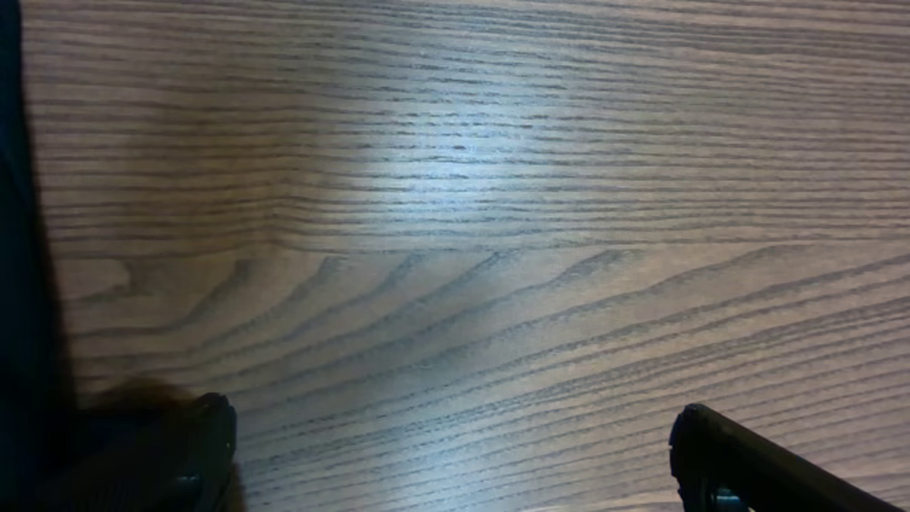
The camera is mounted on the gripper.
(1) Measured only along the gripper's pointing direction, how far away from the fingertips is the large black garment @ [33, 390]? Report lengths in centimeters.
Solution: 3.9
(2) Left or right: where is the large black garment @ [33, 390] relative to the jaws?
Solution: left
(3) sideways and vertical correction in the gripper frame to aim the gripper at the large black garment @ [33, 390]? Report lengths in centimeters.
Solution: left: 13.2, down: 2.9
